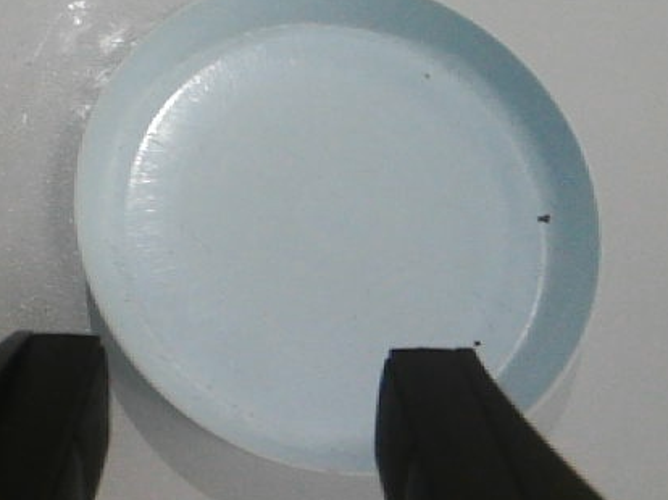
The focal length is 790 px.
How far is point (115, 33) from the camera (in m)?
0.314
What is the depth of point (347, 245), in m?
0.291
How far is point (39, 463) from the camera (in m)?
0.087
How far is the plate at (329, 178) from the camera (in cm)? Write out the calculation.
Actual span: about 18.7 cm
Edges: (101, 309), (566, 125)
Span in pixels = sqrt((566 - 101)^2 + (309 - 125)^2) = 500 px
Distance from the camera = focal length * actual span / span in pixels = 790 * 18.7 / 500 = 29.5 cm
